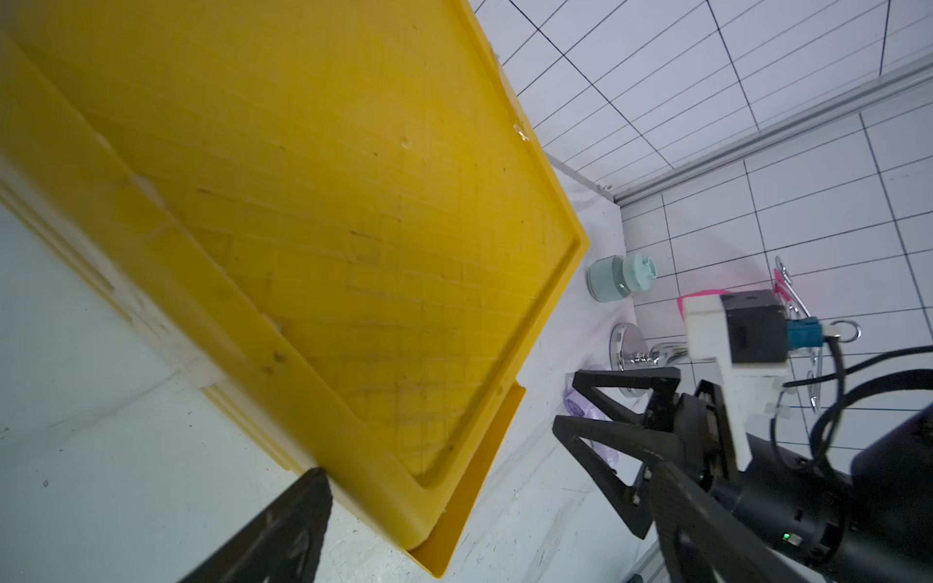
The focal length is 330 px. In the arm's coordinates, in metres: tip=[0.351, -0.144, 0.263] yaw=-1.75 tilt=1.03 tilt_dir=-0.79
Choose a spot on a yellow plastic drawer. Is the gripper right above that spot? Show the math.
Yellow plastic drawer: pixel (286, 162)
Going straight down, the gripper lands at: (424, 465)
Gap right in the image: about -0.057 m
Gap up in the image: about 0.087 m
Image right, in the arm's axes = (cos(yaw), sin(yaw)) = (cos(-1.75), sin(-1.75)) = (-0.178, -0.984)
Image up, in the arm's axes = (-sin(yaw), cos(yaw)) = (0.984, -0.178)
Move = gap right * image right + gap up * image up = -0.057 * (-0.178, -0.984) + 0.087 * (0.984, -0.178) = (0.096, 0.041) m
Target = tip + move = (0.351, -0.144) + (0.096, 0.041) = (0.447, -0.103) m
Length of the move = sqrt(0.096^2 + 0.041^2) = 0.104 m
Lined up (within 0.02 m)? 0.104 >= 0.02, so no
